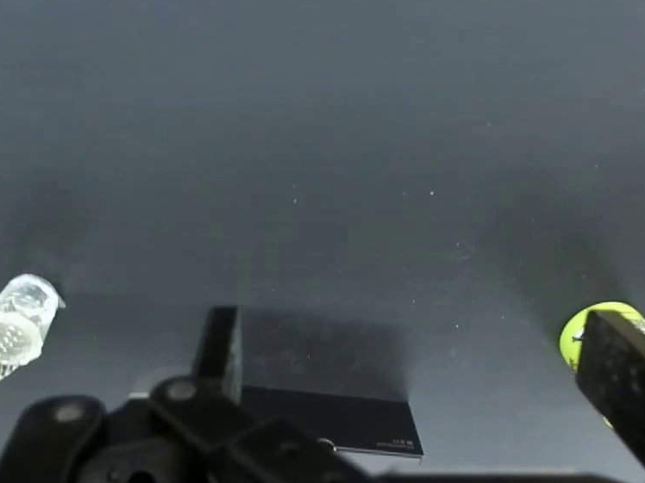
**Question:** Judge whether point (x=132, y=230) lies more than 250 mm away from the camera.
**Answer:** yes

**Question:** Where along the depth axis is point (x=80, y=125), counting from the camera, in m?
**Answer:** 0.515 m

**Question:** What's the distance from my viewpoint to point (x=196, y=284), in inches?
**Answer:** 23.4 in

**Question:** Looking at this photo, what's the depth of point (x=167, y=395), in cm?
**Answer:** 11.2 cm

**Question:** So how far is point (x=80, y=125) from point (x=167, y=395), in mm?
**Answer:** 455 mm

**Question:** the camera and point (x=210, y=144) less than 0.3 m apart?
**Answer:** no

